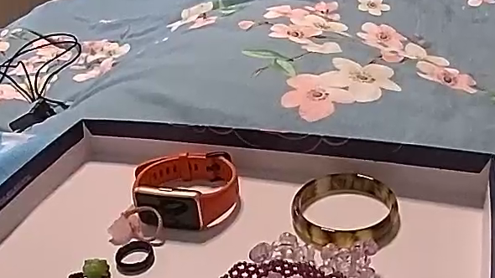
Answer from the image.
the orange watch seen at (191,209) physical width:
63 mm
